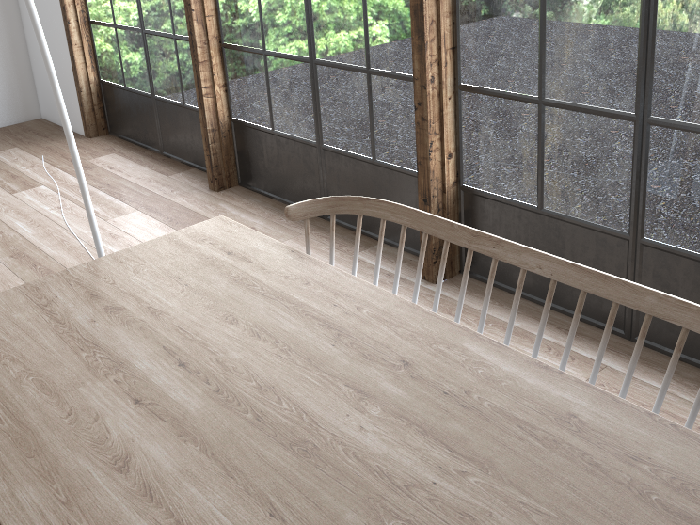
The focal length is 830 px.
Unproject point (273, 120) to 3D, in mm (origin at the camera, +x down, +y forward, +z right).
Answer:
(-758, 4404, -412)

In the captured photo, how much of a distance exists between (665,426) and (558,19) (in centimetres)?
180

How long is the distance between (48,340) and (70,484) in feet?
1.72

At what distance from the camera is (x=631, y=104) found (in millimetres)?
2728

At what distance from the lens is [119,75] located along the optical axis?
18.7ft

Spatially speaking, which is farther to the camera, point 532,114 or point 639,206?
point 532,114

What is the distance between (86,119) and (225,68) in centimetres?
190

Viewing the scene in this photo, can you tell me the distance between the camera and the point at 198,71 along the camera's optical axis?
455cm

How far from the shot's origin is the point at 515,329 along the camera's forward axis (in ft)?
10.5

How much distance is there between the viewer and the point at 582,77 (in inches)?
112

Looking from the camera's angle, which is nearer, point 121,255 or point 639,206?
point 121,255

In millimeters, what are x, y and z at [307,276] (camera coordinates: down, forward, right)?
(32, 2040, -104)

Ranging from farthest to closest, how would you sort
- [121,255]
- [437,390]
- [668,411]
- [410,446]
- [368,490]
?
[668,411]
[121,255]
[437,390]
[410,446]
[368,490]

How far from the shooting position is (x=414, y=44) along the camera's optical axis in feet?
10.5

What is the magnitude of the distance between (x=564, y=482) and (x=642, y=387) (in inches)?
63.9

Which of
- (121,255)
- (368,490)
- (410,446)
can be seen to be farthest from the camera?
(121,255)

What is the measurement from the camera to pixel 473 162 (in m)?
3.37

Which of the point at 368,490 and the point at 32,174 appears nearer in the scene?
the point at 368,490

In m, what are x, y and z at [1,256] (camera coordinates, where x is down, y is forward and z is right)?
(-0.03, 4.20, -1.76)

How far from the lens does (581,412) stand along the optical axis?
1.48m

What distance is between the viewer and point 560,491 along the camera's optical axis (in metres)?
1.31

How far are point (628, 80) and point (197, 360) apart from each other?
176cm

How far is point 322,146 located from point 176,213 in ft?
3.22
